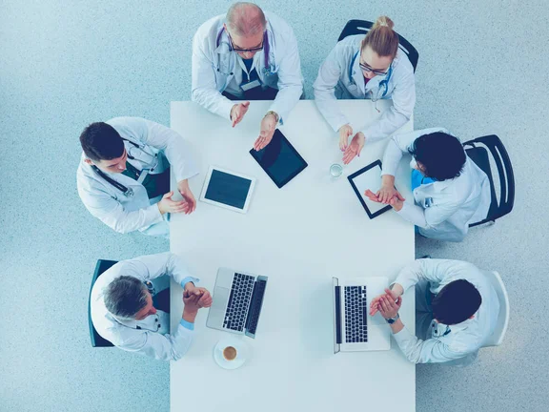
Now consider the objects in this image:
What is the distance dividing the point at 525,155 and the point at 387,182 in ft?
4.22

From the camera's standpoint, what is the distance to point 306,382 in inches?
77.9

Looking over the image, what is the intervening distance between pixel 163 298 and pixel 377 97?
55.1 inches

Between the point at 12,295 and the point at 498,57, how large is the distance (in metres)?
3.27

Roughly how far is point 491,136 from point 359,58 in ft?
2.43

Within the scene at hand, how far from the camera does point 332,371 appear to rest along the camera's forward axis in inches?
77.7

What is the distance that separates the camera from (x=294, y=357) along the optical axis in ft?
6.49

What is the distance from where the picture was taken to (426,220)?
205 centimetres

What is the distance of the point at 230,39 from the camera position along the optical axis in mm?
1973

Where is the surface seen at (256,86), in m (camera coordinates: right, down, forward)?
(-0.09, -0.62, 2.35)

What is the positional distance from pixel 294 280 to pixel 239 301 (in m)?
0.26

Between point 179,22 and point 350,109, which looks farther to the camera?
point 179,22

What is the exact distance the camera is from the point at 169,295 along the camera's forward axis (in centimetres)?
222

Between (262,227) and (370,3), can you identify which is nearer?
(262,227)

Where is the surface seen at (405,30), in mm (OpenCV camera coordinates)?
(819, -1100, 2852)

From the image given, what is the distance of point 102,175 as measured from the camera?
6.37ft

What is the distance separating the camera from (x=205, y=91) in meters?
2.07

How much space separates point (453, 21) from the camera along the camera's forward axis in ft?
9.33

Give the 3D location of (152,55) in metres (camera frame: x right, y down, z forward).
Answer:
(-0.75, -0.93, 2.83)

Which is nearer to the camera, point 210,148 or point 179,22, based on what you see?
point 210,148

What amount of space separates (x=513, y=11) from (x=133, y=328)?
113 inches
